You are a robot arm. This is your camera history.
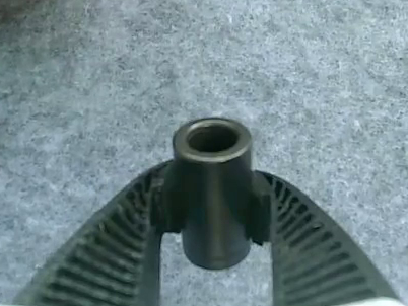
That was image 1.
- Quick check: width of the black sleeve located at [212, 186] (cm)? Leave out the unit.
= 2.2
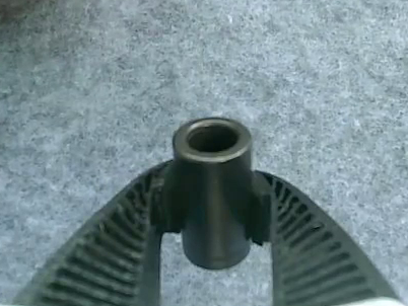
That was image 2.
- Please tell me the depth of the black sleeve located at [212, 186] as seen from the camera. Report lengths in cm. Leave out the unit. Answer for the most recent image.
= 10.4
